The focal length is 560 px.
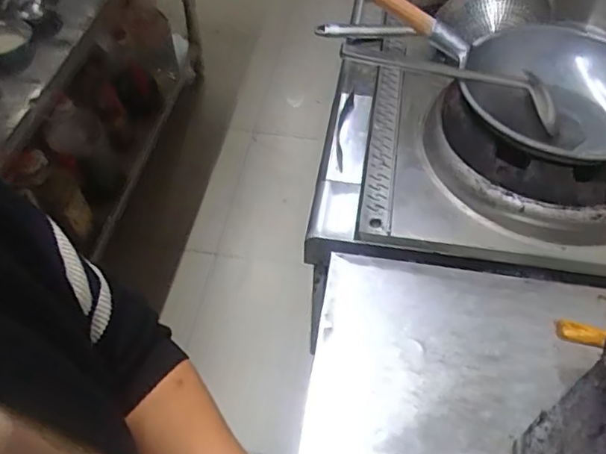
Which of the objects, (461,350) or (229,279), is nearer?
(461,350)

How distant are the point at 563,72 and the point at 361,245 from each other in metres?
0.543

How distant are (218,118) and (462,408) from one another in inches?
63.81

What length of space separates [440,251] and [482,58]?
476 mm

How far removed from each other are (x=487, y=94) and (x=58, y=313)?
0.901m

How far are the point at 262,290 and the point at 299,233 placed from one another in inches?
8.98

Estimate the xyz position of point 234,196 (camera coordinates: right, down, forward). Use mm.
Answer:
(-243, -110, 2003)

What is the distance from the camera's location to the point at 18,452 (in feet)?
0.822

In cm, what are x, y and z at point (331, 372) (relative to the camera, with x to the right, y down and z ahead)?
(4.0, 20.1, 78.1)

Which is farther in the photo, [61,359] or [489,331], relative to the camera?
[489,331]

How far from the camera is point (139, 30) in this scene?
2.141 metres

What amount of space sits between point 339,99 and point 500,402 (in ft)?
2.312

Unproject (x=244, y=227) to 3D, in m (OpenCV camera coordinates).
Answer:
(-0.200, 0.001, 1.919)

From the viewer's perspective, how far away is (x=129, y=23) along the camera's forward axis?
2124mm

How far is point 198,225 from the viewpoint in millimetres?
1976

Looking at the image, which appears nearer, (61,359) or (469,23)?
(61,359)

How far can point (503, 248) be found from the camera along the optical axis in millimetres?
923

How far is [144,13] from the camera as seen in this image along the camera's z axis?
2.155 m

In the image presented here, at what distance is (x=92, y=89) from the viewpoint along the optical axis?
6.123ft

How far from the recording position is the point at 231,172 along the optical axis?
208.1cm

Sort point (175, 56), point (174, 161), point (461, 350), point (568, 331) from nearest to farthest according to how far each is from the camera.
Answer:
point (568, 331)
point (461, 350)
point (174, 161)
point (175, 56)

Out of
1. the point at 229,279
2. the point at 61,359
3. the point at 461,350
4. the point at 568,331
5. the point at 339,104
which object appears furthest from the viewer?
the point at 229,279

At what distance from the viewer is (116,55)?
211.9 centimetres
